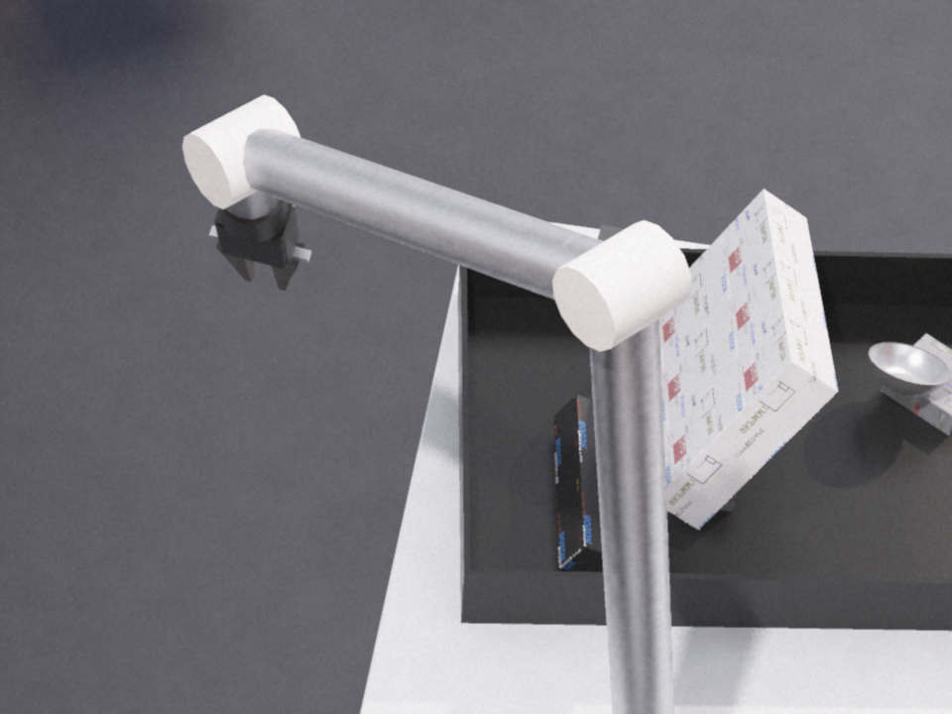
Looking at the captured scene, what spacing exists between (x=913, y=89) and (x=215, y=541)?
4.391 feet

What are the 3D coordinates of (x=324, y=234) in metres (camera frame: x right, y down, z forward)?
(-0.216, -0.175, 3.714)

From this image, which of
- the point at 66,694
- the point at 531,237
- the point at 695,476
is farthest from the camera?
the point at 66,694

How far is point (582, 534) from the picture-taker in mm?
2359

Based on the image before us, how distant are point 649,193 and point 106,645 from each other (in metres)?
1.08

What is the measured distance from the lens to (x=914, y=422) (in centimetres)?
252.9

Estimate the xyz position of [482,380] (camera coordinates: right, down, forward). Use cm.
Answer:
(0.6, 2.3, 254.0)

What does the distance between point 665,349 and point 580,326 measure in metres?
0.70

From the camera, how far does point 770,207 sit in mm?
2451

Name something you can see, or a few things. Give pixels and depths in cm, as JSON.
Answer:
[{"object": "box", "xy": [742, 358], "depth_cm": 231.4}]

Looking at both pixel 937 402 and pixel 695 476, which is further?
pixel 937 402

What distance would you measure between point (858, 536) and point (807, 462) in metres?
0.10

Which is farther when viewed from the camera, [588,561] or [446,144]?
[446,144]

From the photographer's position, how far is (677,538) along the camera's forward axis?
7.958 ft

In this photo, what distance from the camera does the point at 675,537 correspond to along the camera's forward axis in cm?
242.6

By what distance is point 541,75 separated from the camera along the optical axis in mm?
3946

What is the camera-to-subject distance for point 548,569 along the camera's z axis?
7.862ft

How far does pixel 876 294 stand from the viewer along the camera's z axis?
2.61 meters
